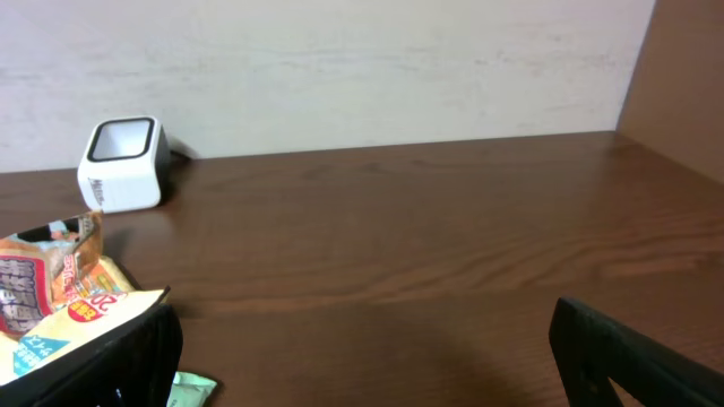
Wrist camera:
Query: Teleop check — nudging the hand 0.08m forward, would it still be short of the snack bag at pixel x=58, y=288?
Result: yes
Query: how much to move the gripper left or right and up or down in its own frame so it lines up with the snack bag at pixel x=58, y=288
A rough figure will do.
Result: Aligning the claw with the snack bag at pixel x=58, y=288 in the gripper frame takes 0.27m to the left and 0.13m down.
